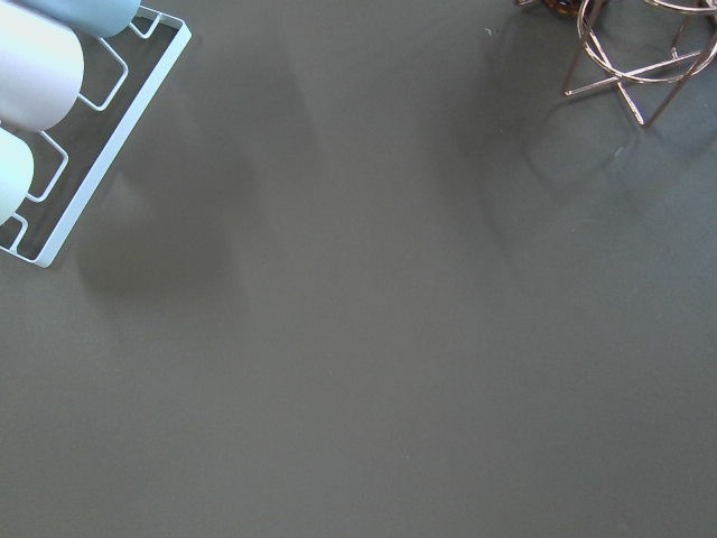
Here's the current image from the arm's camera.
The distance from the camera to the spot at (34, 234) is 0.400 m.
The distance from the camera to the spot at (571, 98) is 0.385 m.
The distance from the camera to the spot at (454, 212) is 0.370 m.
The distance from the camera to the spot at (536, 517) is 0.310 m.
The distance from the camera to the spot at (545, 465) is 0.318 m.
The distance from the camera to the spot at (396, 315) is 0.354 m.
